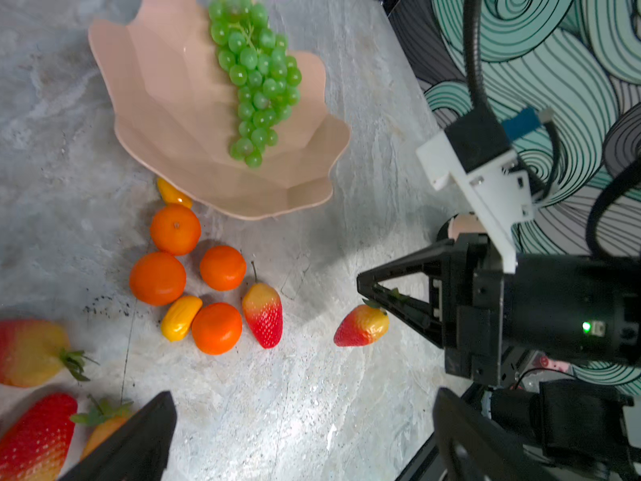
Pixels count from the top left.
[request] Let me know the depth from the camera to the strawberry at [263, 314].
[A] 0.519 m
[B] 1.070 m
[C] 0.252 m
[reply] C
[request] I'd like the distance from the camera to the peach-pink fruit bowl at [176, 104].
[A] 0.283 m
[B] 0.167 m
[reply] A
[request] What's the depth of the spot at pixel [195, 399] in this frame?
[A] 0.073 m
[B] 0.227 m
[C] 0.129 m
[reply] B
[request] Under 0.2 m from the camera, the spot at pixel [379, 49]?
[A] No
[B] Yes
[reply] A
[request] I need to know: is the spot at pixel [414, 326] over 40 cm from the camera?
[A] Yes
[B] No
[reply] B
